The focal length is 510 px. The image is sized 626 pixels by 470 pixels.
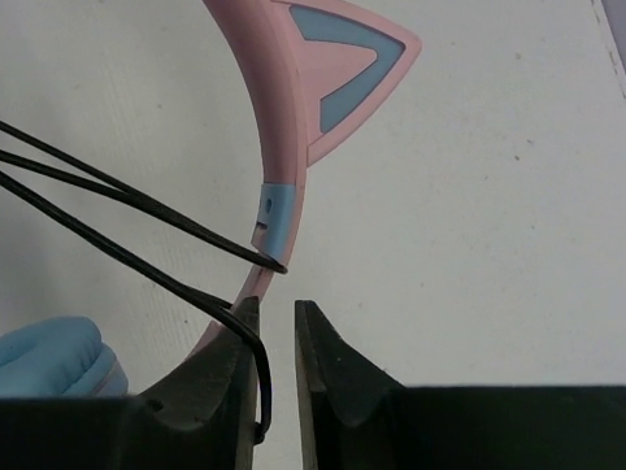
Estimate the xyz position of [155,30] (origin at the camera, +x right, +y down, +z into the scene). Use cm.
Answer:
(-11.8, -15.3, 37.2)

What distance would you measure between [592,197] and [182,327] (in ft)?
1.484

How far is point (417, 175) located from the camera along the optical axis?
1.518 feet

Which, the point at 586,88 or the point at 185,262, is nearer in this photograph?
the point at 185,262

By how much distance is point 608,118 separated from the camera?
0.585 metres

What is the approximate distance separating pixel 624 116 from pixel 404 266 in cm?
35.4

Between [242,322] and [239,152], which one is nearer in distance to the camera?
[242,322]

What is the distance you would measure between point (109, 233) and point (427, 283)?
0.880 ft

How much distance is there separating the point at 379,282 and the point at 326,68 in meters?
0.301

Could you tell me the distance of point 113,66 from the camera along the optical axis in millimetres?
356

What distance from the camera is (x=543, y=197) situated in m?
0.527

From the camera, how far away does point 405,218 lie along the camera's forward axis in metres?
0.452

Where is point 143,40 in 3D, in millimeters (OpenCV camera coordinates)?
(-125, -143, 367)

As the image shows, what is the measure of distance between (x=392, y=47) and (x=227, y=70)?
0.875 ft

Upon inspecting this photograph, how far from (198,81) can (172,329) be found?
0.610 feet

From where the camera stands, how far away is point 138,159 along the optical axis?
0.357 metres

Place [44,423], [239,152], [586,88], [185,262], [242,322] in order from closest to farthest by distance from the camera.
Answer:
1. [44,423]
2. [242,322]
3. [185,262]
4. [239,152]
5. [586,88]

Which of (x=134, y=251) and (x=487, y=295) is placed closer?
(x=134, y=251)

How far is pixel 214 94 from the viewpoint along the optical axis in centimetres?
38.8

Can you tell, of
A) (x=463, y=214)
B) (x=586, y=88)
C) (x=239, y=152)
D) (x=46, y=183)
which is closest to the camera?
(x=46, y=183)

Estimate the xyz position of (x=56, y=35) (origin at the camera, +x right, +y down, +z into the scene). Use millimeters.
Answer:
(-178, -139, 341)

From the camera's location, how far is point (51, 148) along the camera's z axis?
0.331 metres

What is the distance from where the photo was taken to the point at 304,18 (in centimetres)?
14.5
